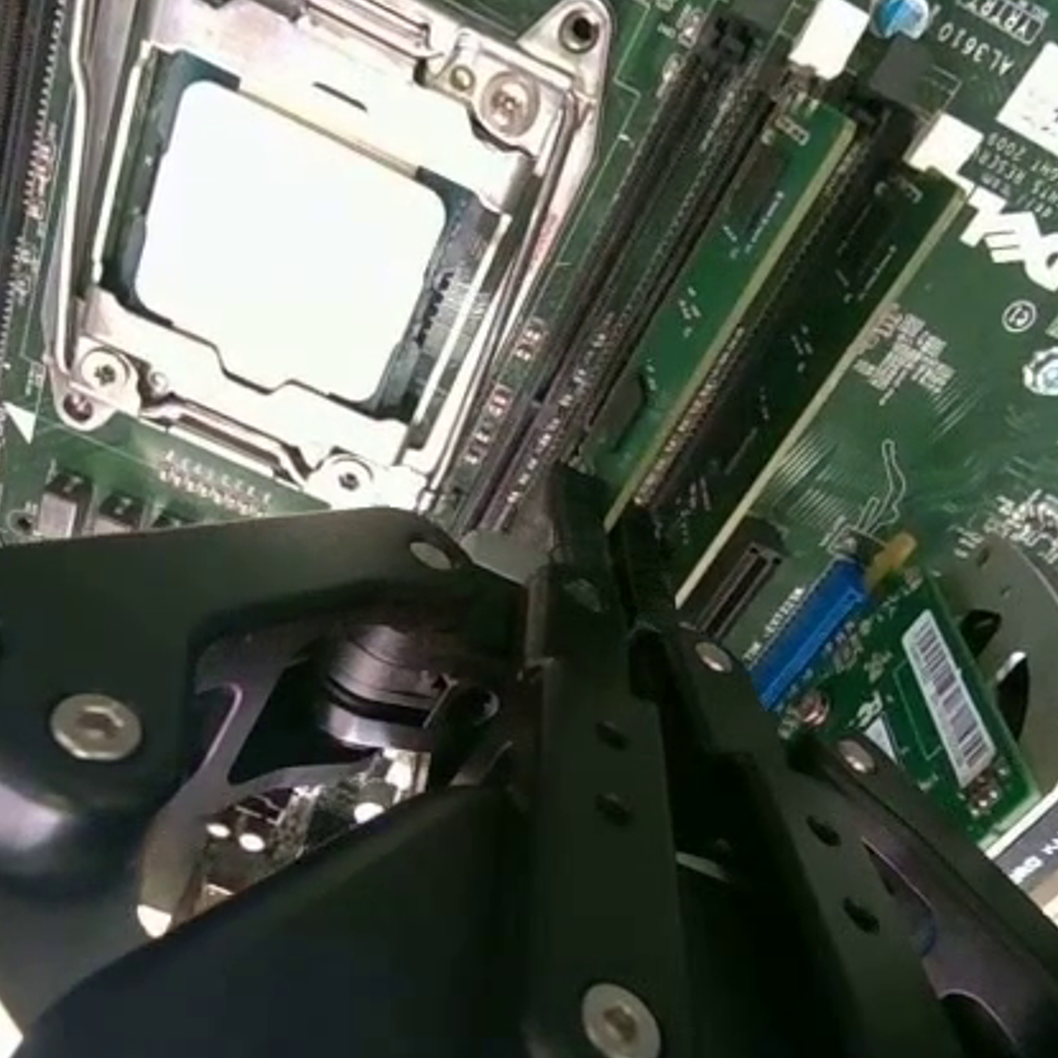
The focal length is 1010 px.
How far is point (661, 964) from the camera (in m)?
0.071
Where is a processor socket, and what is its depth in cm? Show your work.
Location: (327, 182)
Edges: (63, 216), (545, 256)
Size in the image = √((545 - 63)² + (256 - 216)²) = 484 px
True size ≈ 7.8 cm
Distance from the camera = focal length × true size / size in the image = 1010 × 7.8 / 484 = 16.3 cm
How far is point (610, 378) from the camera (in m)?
0.172
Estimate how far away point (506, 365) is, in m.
0.172
